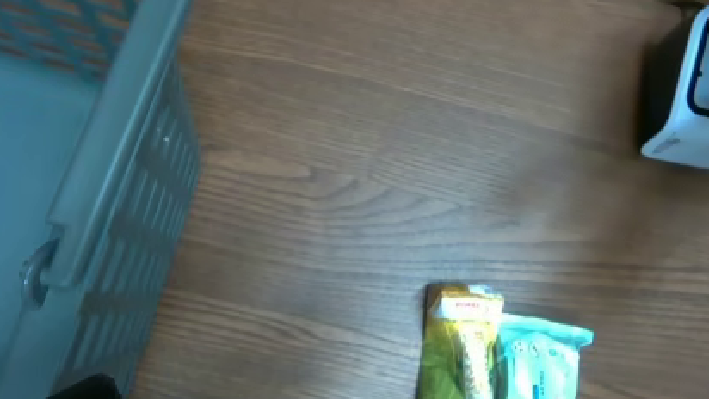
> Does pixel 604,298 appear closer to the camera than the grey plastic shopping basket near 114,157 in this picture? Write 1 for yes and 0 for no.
0
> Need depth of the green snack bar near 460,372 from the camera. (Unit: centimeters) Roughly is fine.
41 cm.
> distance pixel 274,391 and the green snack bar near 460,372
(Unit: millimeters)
147 mm or so.
